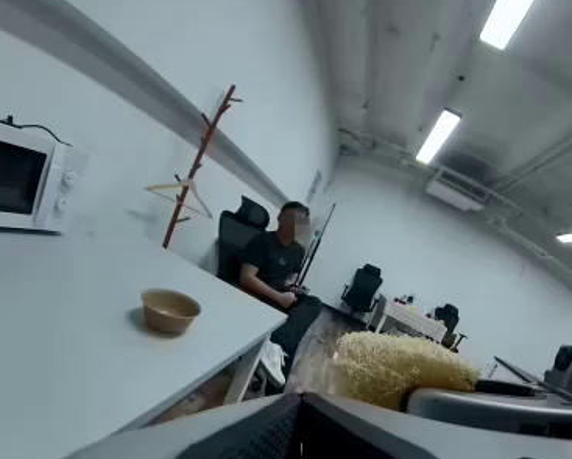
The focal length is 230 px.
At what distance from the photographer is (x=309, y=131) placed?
9.720ft

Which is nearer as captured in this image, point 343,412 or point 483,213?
point 343,412

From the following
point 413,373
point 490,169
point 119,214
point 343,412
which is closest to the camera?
point 343,412

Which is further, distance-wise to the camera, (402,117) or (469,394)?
(402,117)

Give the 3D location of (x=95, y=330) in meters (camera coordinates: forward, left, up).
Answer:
(0.288, 0.299, -0.141)

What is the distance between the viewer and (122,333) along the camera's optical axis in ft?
1.032

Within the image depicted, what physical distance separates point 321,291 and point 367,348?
4.497 m

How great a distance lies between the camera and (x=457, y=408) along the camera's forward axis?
7.5 cm

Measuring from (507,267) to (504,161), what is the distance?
2.342m

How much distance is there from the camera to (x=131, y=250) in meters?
0.732

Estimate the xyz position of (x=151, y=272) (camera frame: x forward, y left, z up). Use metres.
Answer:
(0.631, 0.392, -0.112)

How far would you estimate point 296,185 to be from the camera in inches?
129.81

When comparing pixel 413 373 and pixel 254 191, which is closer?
pixel 413 373

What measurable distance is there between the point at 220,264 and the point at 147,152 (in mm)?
807

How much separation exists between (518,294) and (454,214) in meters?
2.185

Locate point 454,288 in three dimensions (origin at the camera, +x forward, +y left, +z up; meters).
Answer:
(3.825, -3.259, -1.013)

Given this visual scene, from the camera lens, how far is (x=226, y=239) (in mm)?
1508

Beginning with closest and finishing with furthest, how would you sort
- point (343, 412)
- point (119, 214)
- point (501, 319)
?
point (343, 412) → point (119, 214) → point (501, 319)

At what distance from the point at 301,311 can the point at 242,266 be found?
0.497 meters

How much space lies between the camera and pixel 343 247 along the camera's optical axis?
175.68 inches

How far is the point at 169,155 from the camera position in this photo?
1440 mm

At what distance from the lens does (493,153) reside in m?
2.713

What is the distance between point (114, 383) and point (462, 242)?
5.193 metres
